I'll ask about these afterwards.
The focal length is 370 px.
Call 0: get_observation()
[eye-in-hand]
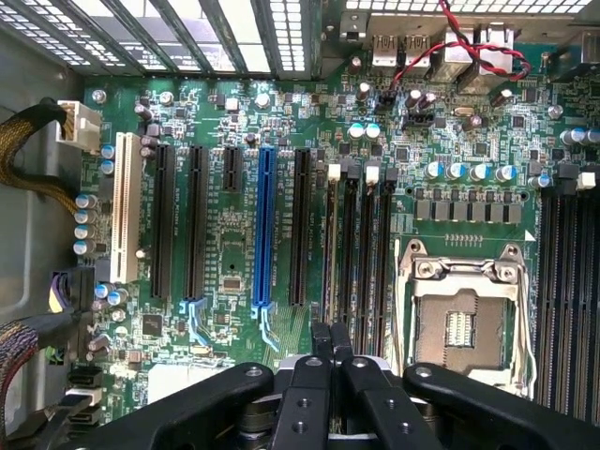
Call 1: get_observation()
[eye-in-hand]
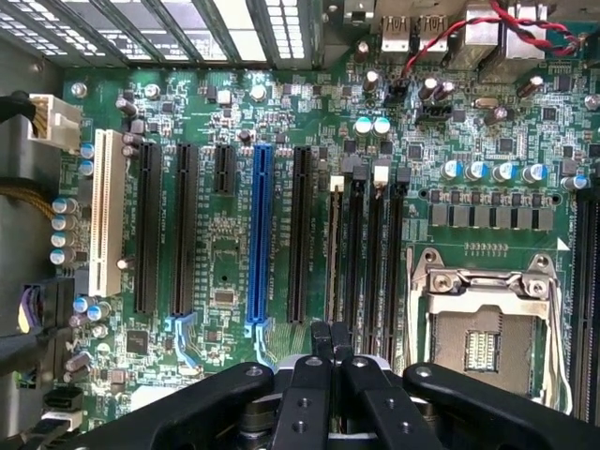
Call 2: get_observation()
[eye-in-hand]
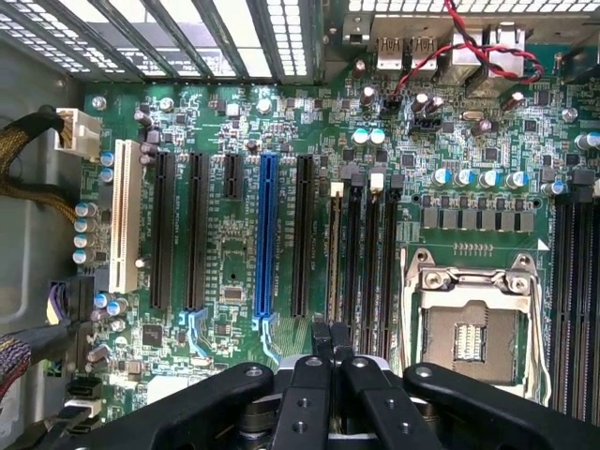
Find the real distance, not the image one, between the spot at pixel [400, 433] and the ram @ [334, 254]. Roughly 13.6 cm.
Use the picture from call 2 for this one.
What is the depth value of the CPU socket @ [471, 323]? I'd estimate 20.2 cm.
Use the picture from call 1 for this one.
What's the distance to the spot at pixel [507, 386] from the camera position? It's about 18.4 cm away.
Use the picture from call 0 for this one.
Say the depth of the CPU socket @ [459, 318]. Around 21.1 cm.
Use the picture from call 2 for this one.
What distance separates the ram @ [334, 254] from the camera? About 20.7 cm from the camera.
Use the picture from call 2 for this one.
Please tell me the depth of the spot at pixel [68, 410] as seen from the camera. Looks like 20.8 cm.
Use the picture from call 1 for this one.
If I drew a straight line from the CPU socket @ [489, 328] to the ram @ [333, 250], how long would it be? My estimate is 8.7 cm.
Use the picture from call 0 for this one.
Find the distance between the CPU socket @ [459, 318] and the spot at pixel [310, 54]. I'd say 16.6 cm.
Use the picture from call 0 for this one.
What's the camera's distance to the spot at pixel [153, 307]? The depth is 22.1 cm.
